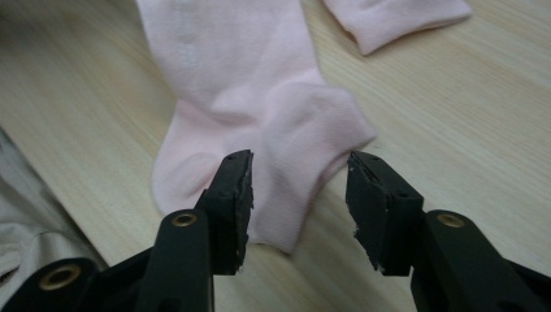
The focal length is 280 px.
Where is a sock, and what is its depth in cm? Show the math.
Pixel: (259, 104)
Edge pixels: (169, 129), (362, 114)
Apparent size = sqrt((362 - 169)^2 + (129 - 114)^2) = 194 px
True size: about 9.5 cm
Depth = focal length * true size / apparent size = 280 * 9.5 / 194 = 13.7 cm
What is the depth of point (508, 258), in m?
0.110
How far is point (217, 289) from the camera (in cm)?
11.4
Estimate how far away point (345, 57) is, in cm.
14.7
